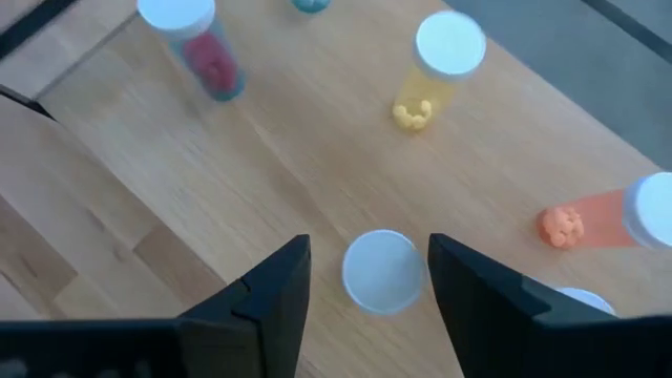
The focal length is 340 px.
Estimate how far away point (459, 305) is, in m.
0.08
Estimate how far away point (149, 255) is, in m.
0.31
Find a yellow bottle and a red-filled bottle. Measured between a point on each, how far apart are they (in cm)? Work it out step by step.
Yellow bottle: at (448, 51), depth: about 12.4 cm
Red-filled bottle: at (183, 19), depth: about 12.1 cm
Gap in the image plane: about 9.7 cm
Depth gap = 12.4 - 12.1 = 0.3 cm
Total distance = sqrt(gap in the image plane^2 + depth gap^2) = sqrt(9.7^2 + 0.3^2) = 9.7 cm
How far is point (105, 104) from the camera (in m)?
0.18
